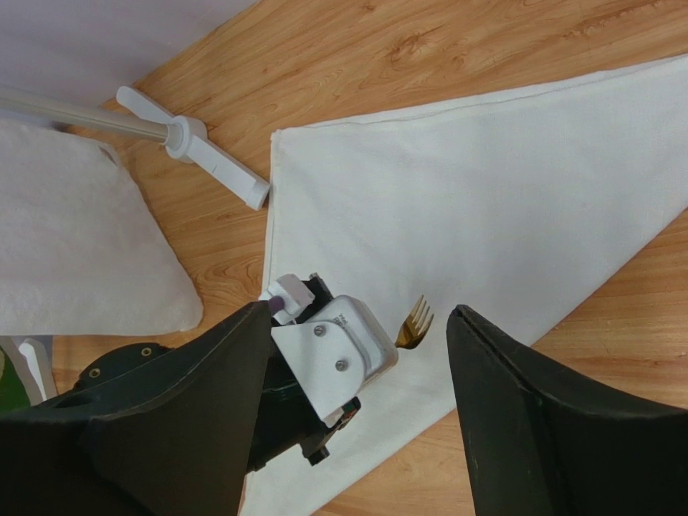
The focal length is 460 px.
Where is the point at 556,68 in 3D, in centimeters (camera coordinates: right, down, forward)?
(16.5, -14.7, 35.1)

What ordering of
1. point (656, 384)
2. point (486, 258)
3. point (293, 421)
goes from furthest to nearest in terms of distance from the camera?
point (486, 258) > point (656, 384) > point (293, 421)

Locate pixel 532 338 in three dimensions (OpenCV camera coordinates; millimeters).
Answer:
(144, 61, 346)

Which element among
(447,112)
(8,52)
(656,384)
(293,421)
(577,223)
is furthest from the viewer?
(8,52)

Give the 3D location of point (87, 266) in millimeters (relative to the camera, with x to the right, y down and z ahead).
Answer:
(-282, 10, 515)

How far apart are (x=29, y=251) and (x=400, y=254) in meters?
0.378

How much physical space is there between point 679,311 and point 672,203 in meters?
0.071

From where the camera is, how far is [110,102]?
780mm

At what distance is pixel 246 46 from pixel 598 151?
436mm

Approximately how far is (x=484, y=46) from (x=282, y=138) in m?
0.236

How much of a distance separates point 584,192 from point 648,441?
32.8 cm

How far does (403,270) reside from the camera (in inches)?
16.41

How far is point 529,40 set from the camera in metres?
0.365

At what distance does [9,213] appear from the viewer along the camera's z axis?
497 mm

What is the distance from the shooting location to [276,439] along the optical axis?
269 mm

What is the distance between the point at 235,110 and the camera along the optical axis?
58.0 centimetres

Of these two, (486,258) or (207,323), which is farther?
(207,323)

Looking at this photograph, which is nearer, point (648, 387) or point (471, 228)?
point (648, 387)

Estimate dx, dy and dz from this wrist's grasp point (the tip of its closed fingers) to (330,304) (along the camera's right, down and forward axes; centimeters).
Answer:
(-1.0, 0.7, 8.1)

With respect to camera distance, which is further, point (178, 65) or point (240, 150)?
point (178, 65)

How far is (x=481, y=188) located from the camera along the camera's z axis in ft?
1.245

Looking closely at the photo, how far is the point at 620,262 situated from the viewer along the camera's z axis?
314 millimetres

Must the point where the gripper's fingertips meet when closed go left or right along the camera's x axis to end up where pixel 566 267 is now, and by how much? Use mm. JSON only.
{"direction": "right", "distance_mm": 160}

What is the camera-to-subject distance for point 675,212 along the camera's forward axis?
0.297 metres

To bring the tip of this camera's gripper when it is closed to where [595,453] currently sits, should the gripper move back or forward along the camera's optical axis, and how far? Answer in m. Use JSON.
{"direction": "back", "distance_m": 0.096}

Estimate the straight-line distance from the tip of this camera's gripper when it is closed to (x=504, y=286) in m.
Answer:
0.245

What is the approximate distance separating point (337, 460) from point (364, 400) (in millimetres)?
67
